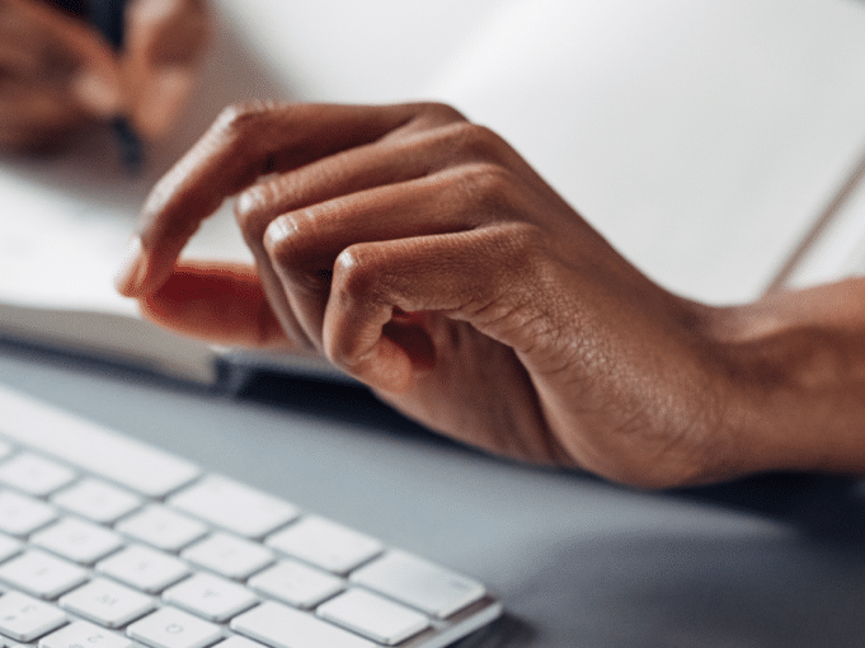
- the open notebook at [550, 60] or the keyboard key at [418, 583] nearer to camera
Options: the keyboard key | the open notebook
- the keyboard key
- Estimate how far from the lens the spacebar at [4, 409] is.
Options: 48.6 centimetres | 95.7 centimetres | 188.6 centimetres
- 48.6 centimetres
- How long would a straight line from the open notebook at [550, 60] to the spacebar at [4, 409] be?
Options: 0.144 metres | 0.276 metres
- 0.144 metres
